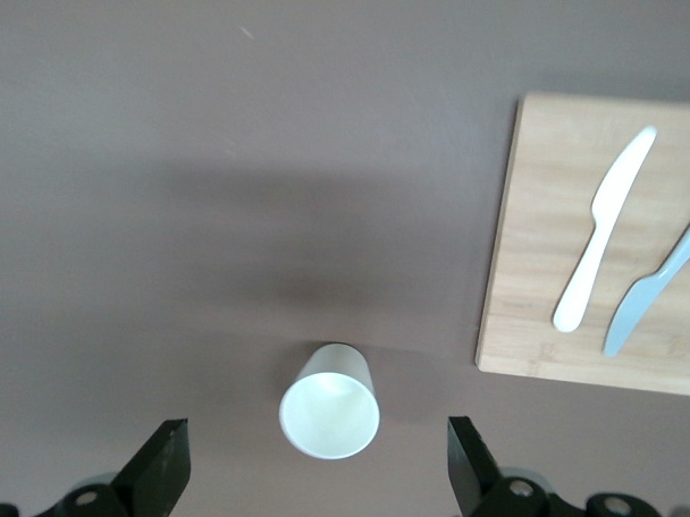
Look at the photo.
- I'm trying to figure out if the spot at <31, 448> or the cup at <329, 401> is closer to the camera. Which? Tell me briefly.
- The cup at <329, 401> is in front.
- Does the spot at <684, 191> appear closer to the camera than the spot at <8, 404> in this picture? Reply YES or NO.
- YES
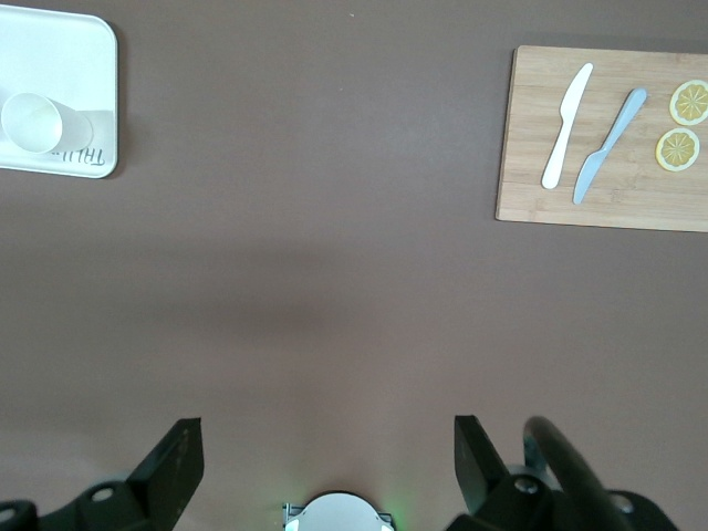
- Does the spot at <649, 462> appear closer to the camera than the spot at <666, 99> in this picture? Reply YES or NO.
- NO
